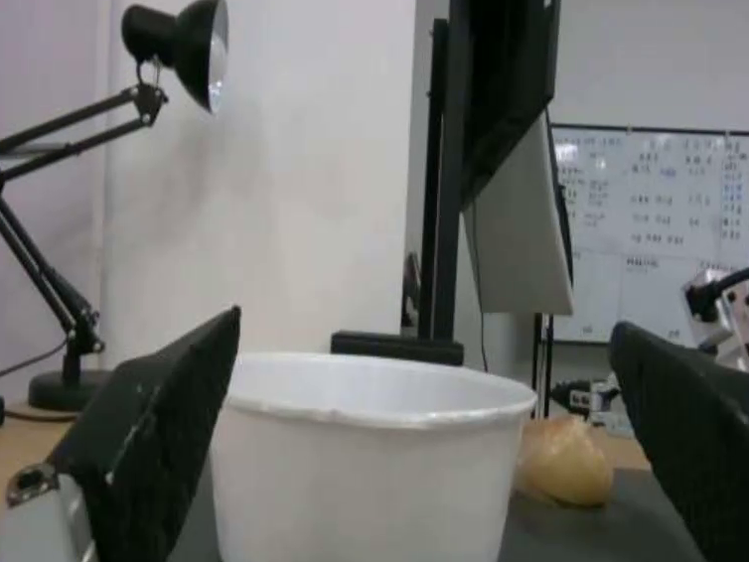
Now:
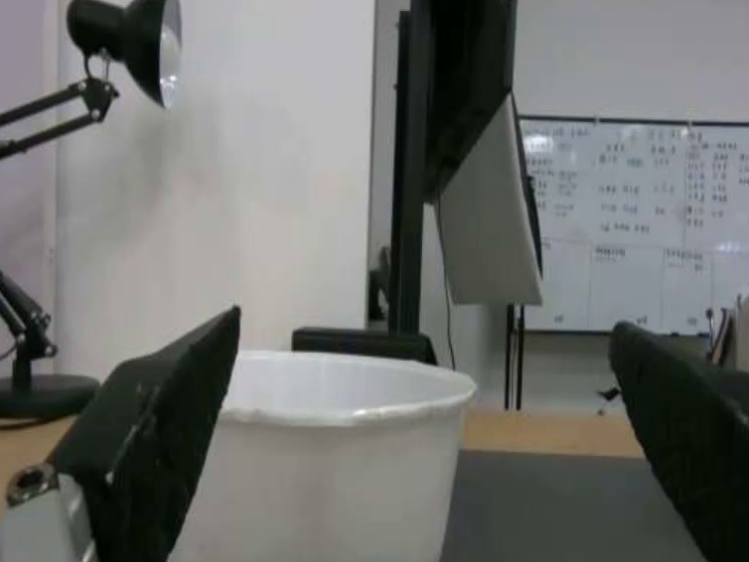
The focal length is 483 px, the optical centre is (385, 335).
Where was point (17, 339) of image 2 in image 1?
[68, 334]
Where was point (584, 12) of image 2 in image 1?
[618, 20]
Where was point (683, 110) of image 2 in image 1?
[720, 120]
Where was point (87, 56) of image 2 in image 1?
[140, 62]
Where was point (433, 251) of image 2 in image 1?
[460, 259]
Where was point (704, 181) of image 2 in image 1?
[742, 192]
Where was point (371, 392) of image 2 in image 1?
[419, 397]
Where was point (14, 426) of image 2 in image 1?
[66, 418]
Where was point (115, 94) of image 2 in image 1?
[165, 100]
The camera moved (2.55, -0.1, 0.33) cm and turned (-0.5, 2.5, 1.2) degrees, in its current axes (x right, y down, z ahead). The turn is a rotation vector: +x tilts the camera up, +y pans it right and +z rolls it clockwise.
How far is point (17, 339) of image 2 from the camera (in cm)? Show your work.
Same point in image 1: (68, 334)
Lens distortion: small
Without the rotation = (68, 334) rotated by (0.5, -2.5, -1.2) degrees = (37, 337)
Parallax in x = 37 - 17 = 20 px
Pixels from centre = 37 - 385 = -348 px
Depth = (focal length × move right - pixels from centre × move ahead) / parallax = (483 × 2.55 - (-348) × 0.33) / 20 = (1231.65 - (-114.84)) / 20 = 1346.49 / 20 = 67.3 cm
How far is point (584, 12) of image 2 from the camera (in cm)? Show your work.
Same point in image 1: (618, 20)
Lens distortion: small, but non-square pixels can throw off triangulation
Depth ≈ 287.5 cm
